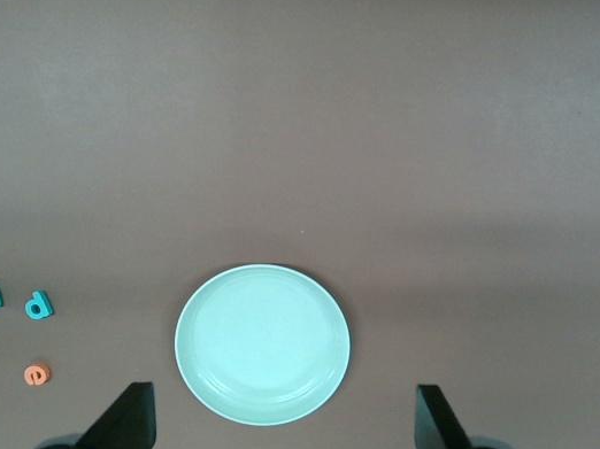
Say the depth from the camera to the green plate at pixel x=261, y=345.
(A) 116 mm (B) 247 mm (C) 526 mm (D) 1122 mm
C
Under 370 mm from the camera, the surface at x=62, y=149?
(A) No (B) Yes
A
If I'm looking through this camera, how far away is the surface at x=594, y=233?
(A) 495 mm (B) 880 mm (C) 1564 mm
A
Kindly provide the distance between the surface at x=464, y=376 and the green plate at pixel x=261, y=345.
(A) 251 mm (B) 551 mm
A
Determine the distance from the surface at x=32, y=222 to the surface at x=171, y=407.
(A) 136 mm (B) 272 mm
B
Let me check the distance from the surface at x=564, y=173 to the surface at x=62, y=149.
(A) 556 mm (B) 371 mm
A
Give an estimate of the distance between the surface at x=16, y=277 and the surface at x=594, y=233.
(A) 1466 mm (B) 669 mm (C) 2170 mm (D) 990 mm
B
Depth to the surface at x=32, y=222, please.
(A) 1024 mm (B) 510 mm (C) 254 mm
B
